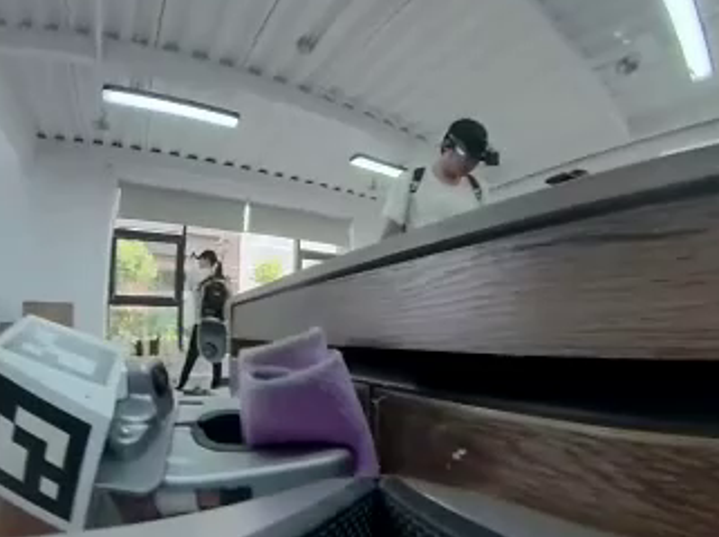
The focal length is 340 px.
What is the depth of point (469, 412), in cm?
16.2
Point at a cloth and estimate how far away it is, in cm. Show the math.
Position in the image: (301, 394)
Endpoints: (243, 434), (356, 397)
Size in pixels = sqrt((356 - 243)**2 + (434 - 397)**2) = 119 px
Real size ~ 6.1 cm
Depth = focal length * real size / size in pixels = 340 * 6.1 / 119 = 17.4 cm
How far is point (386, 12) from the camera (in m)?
1.955
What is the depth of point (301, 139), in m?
3.727
